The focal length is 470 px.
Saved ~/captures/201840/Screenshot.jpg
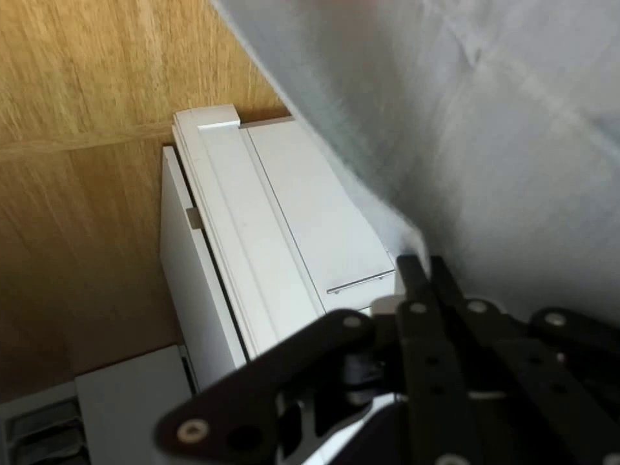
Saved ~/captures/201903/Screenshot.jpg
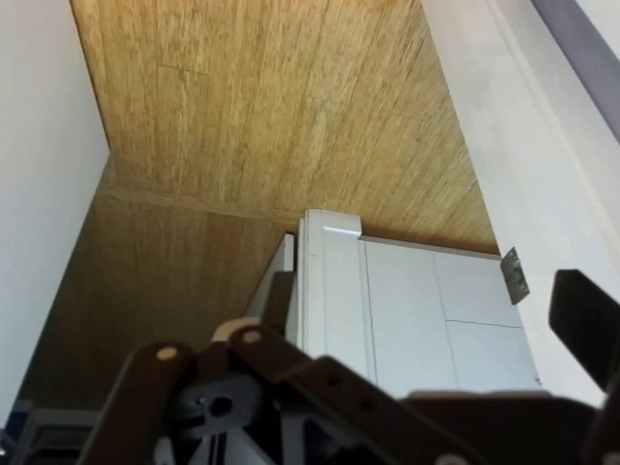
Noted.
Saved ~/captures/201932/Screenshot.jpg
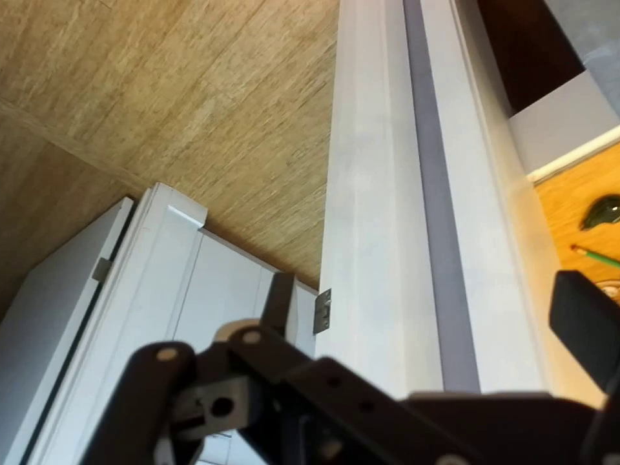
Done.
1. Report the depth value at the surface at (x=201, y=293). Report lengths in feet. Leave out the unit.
6.2
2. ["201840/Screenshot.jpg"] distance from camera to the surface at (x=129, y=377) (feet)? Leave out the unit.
14.5
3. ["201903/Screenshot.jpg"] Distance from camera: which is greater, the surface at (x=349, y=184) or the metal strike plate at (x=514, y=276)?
surface at (x=349, y=184)
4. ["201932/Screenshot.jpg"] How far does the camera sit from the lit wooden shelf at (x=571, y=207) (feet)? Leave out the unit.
2.3
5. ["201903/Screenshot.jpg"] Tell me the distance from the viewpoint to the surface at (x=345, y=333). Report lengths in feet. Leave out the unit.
5.5
